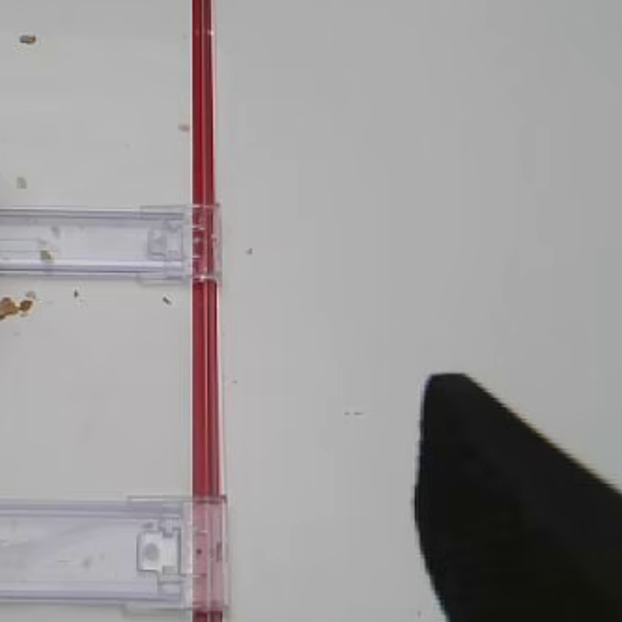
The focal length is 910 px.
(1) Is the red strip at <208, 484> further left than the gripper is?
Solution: no
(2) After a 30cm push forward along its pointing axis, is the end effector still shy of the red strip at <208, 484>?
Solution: no
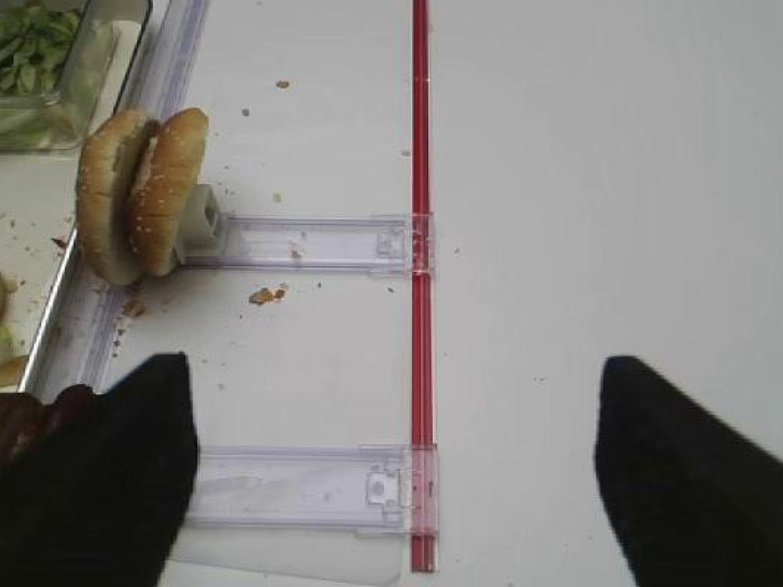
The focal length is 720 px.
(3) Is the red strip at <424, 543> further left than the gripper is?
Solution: no
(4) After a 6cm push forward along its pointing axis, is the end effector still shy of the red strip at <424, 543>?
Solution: yes
